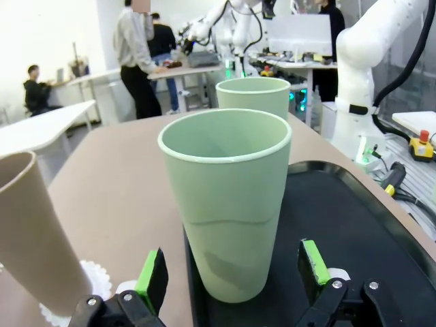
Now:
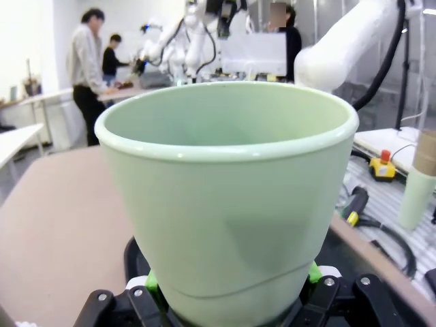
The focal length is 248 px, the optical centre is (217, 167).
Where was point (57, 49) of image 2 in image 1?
[103, 31]
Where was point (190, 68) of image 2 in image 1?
[237, 47]
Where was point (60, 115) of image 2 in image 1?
[109, 94]
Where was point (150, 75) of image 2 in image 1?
[199, 55]
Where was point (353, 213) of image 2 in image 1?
[390, 186]
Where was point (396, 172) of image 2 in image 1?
[433, 153]
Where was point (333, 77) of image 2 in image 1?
[370, 55]
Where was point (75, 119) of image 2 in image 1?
[123, 97]
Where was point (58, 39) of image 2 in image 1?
[103, 22]
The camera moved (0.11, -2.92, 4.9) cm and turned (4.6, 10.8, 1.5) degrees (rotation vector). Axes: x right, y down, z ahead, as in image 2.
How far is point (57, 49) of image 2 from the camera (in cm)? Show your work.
In image 1: (103, 31)
Lens distortion: too large to triangulate
Depth by eye: about 259.1 cm
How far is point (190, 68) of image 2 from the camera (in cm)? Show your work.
In image 1: (237, 47)
Lens distortion: too large to triangulate
Depth by eye: about 183.2 cm
